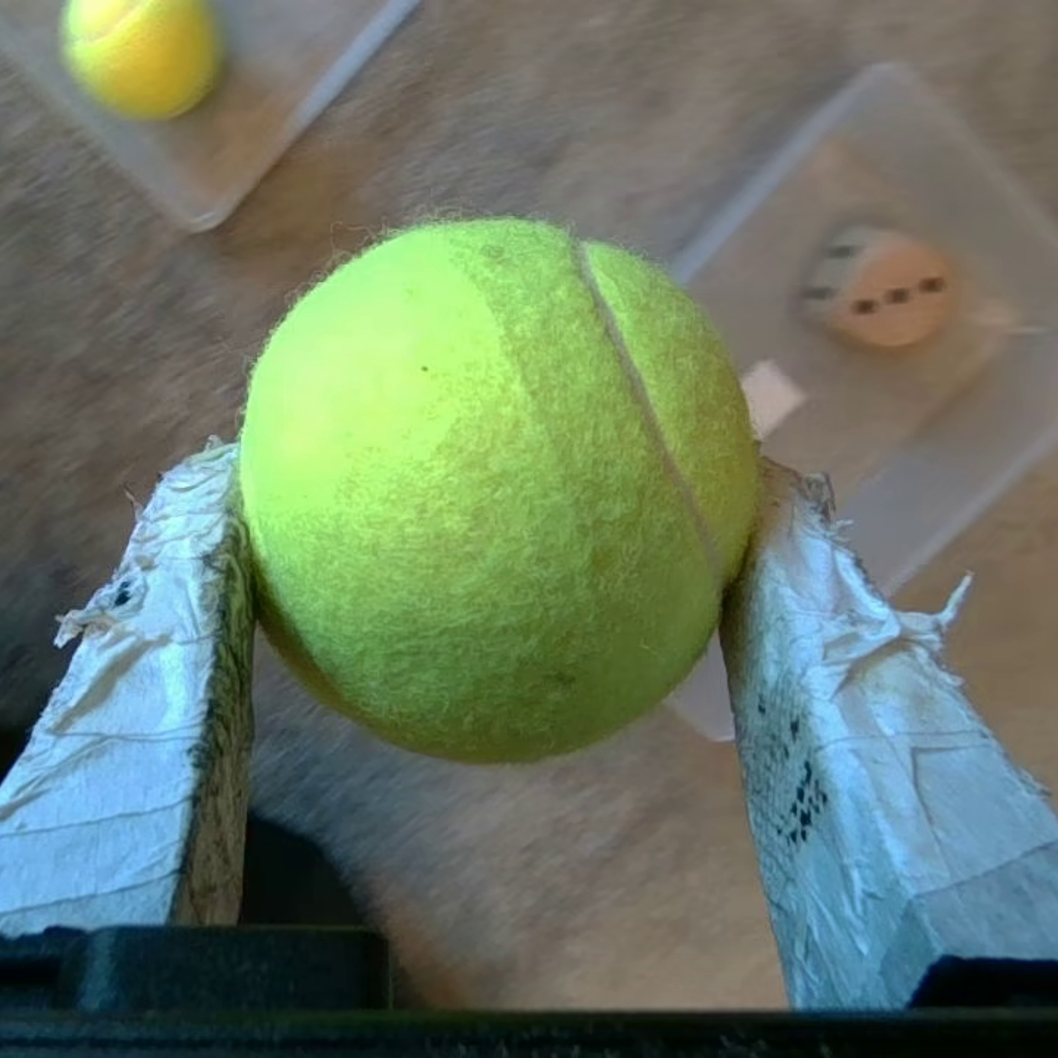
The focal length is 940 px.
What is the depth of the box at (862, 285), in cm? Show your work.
Actual size ≈ 18.4 cm
Opposite edges: (760, 171), (1026, 468)
Apparent size = √((1026 − 760)² + (468 − 171)²) = 399 px
Depth = focal length × actual size / apparent size = 940 × 18.4 / 399 = 43.3 cm
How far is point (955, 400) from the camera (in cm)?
48.2
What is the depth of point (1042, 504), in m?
0.498
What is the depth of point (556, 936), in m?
0.591
